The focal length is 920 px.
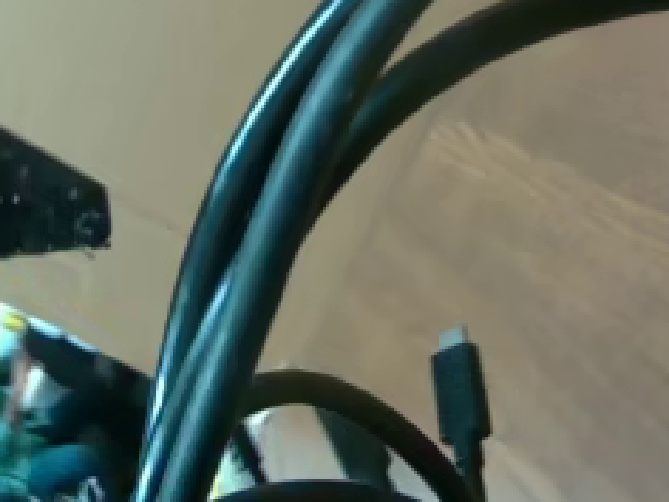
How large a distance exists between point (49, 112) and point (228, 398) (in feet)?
2.698

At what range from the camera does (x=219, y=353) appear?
0.270 feet

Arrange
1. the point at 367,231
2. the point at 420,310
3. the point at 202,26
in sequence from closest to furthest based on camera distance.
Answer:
the point at 420,310 < the point at 202,26 < the point at 367,231

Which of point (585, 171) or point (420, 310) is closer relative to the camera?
point (585, 171)

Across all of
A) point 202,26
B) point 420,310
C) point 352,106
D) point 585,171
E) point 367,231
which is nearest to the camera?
point 352,106

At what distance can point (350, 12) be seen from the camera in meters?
0.080

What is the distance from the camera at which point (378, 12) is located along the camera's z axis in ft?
0.257

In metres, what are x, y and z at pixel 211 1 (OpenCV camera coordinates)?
(-0.117, -0.237, 0.861)

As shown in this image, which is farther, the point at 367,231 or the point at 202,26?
the point at 367,231

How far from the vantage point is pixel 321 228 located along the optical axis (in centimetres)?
96.7

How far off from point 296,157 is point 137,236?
84.2 cm

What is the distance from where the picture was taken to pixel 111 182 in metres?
0.880

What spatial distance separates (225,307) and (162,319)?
0.863 m

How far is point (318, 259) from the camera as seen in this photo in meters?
0.954

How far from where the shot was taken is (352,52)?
0.078 m

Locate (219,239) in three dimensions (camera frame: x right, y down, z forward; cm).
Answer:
(-1.1, -0.1, 8.4)

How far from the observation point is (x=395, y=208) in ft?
2.935

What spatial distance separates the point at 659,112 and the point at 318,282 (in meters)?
0.420

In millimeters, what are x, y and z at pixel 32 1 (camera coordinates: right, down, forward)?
(-281, -234, 820)

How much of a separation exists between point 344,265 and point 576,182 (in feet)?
1.072

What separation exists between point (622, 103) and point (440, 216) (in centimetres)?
19.7

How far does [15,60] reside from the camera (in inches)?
32.62

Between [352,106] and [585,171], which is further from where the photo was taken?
[585,171]
